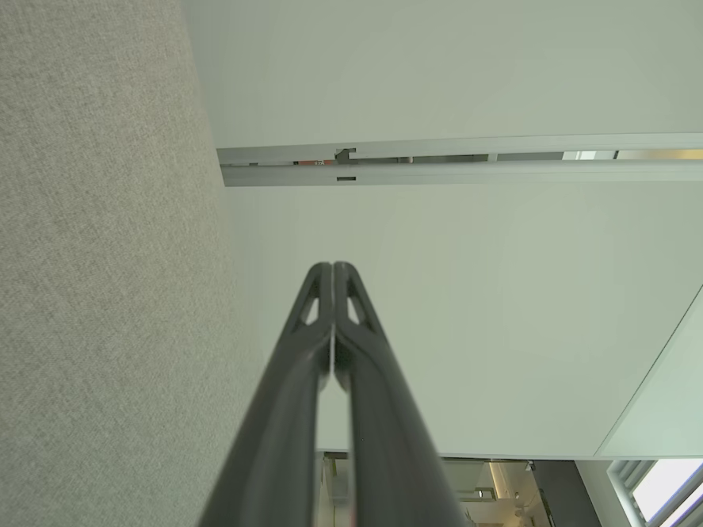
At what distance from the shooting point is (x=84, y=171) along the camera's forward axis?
0.181 m

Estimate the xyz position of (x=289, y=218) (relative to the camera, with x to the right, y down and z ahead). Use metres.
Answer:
(-0.121, -0.089, 0.748)

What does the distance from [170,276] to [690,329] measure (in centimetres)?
108.3

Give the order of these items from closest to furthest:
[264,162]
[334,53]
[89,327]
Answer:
[89,327]
[334,53]
[264,162]

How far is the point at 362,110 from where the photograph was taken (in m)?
0.629

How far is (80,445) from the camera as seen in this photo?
0.591ft

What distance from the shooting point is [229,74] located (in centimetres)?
59.3

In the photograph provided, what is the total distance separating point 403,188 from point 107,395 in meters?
0.602

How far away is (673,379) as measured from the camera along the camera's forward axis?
3.178ft

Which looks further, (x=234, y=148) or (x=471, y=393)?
(x=471, y=393)

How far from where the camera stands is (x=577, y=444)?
112.2cm

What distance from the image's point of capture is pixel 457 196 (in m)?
0.724

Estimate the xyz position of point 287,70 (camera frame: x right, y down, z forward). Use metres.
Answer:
(-0.101, -0.305, 0.591)

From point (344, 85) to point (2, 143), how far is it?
1.778 feet

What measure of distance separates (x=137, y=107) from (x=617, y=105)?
71.5 centimetres

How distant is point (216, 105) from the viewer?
0.620m

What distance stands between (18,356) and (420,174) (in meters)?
0.643

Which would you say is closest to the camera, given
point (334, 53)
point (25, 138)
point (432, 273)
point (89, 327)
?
point (25, 138)

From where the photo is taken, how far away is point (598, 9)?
22.08 inches

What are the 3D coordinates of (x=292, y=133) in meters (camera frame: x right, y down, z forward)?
(-0.101, -0.224, 0.649)

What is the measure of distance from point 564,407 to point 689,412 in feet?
1.056

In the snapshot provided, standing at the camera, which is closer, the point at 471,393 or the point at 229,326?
the point at 229,326

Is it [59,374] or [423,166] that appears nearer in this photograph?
[59,374]
